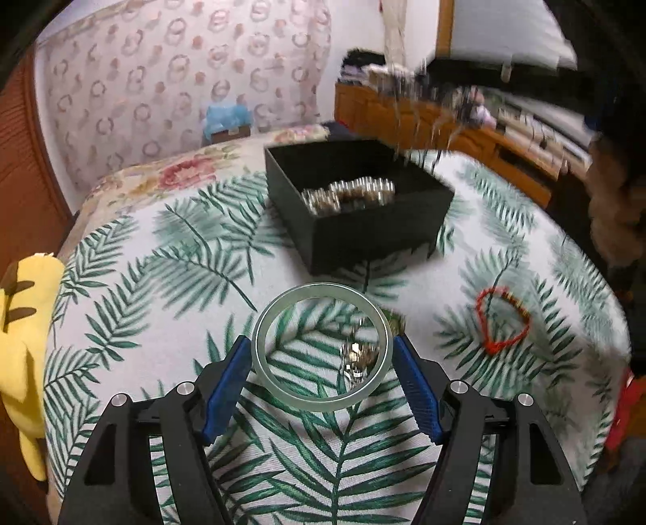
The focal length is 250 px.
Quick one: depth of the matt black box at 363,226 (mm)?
162 mm or so.
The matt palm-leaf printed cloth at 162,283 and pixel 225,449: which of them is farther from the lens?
The matt palm-leaf printed cloth at 162,283 lies farther out.
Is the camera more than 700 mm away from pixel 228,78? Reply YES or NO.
YES
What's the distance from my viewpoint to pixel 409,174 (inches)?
It's 8.6 in away.
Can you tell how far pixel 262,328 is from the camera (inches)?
5.0 in.
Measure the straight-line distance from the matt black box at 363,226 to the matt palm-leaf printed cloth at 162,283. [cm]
Estimated: 16.3 cm.
